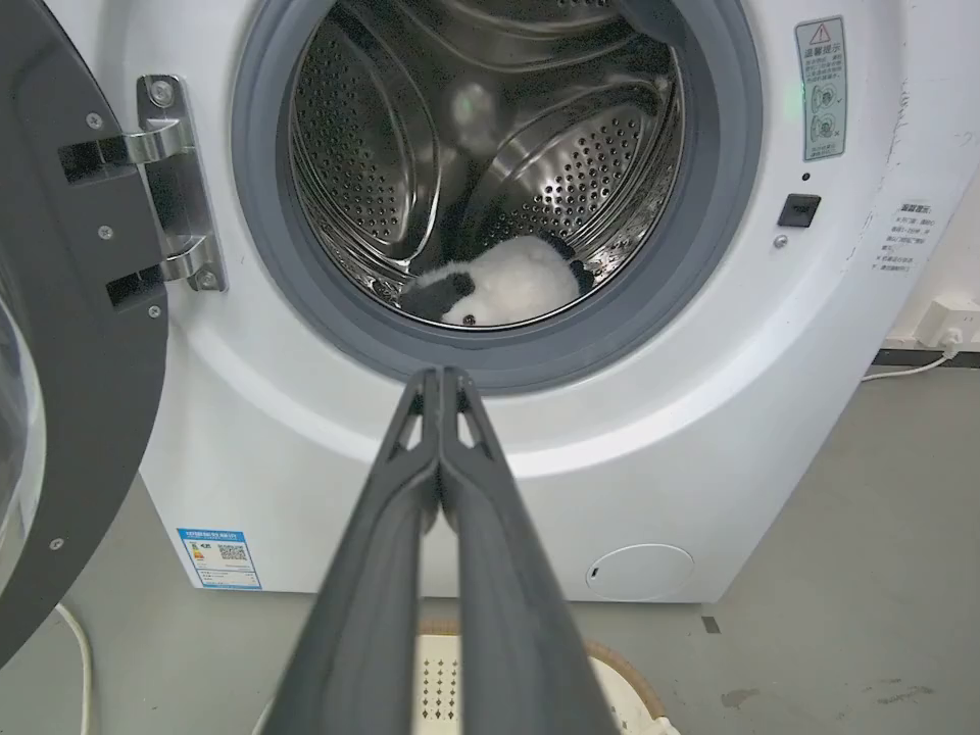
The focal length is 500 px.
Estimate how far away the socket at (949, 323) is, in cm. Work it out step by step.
Physical size ≈ 11.3 cm
Endpoints: (935, 348), (964, 298)
Size in pixels = √((964 - 935)² + (348 - 298)²) = 58 px
Distance from the camera = focal length × physical size / size in pixels = 500 × 11.3 / 58 = 97.4 cm
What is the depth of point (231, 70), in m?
0.305
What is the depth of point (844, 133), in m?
0.312
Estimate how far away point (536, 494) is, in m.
0.478
